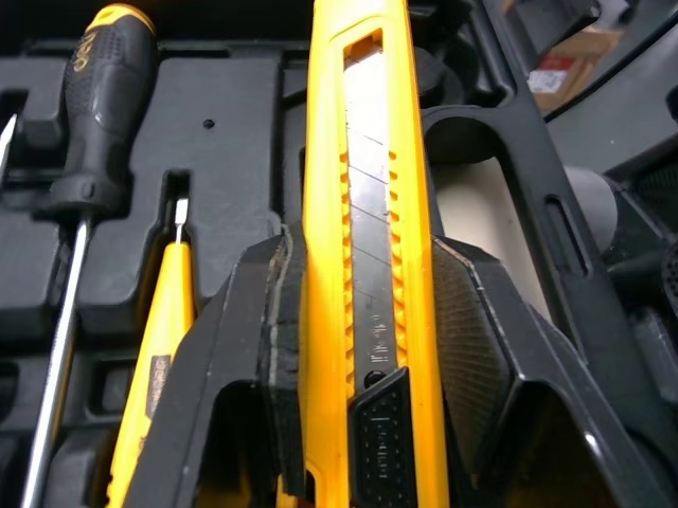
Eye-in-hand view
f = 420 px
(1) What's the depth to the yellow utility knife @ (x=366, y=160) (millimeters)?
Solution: 98 mm
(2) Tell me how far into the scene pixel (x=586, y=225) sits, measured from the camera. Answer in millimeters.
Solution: 111 mm
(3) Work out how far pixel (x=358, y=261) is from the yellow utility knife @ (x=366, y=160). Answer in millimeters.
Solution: 25 mm
